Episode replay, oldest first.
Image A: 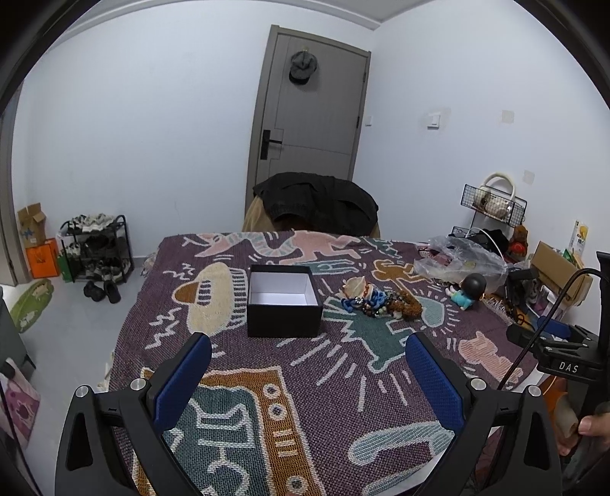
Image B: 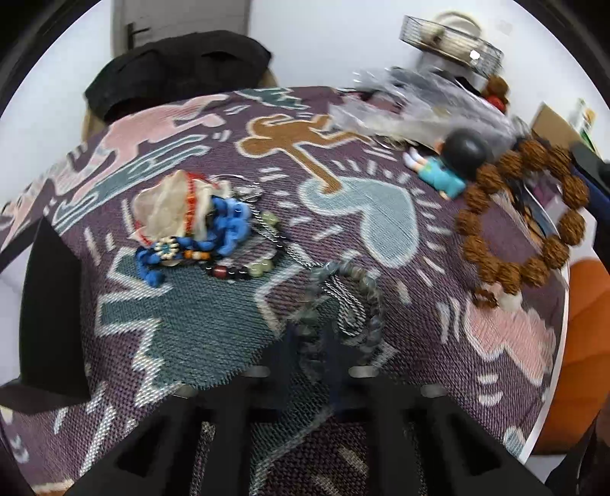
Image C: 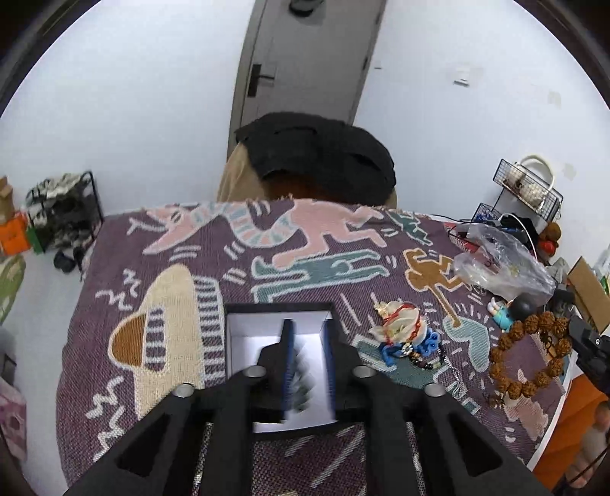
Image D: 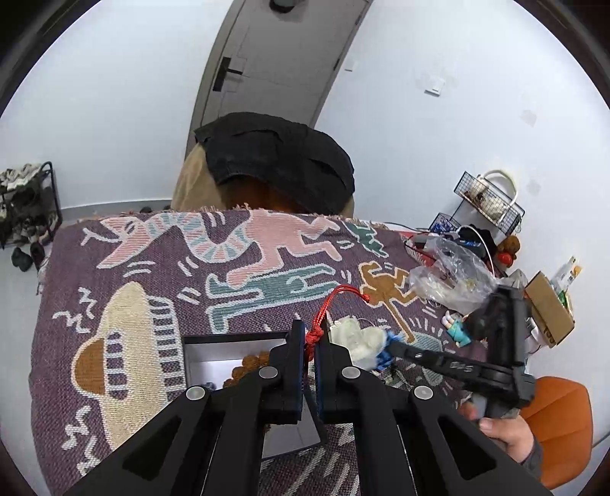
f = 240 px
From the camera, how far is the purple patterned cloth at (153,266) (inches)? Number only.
11.1
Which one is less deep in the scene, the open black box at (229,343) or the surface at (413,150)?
open black box at (229,343)
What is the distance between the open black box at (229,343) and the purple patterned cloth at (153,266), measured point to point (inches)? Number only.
7.2
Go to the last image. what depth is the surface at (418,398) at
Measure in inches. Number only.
2.4
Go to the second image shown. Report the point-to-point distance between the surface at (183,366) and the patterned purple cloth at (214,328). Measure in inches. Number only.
1.1
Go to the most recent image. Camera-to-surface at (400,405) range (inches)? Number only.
2.5
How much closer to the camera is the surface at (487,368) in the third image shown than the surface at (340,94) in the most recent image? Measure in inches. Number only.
41.0
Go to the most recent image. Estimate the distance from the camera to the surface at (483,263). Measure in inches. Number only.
17.7
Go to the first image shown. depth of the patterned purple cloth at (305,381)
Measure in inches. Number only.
10.6
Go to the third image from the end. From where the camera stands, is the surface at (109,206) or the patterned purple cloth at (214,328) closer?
patterned purple cloth at (214,328)
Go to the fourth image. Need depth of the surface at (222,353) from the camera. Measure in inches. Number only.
8.2
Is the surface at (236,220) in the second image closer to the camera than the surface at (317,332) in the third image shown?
Yes
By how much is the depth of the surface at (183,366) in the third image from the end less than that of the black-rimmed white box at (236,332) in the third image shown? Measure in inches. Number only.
4.7
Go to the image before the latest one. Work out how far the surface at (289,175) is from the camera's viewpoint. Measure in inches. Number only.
23.1
